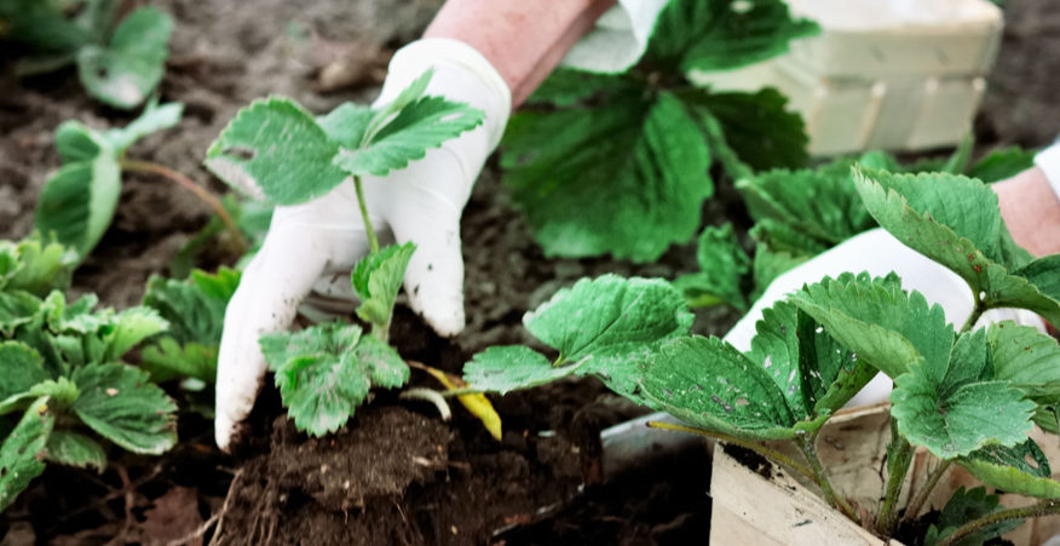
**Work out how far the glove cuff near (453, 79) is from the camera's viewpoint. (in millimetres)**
About 624 millimetres.

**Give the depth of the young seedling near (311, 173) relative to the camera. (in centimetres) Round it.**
Somewhere near 53 centimetres.

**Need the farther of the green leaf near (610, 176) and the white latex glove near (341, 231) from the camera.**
The farther one is the green leaf.

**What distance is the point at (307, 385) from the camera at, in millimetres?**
Around 508 millimetres.

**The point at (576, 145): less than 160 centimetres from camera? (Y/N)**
Y

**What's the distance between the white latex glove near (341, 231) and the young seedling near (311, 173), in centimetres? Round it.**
Straight line: 7 centimetres.

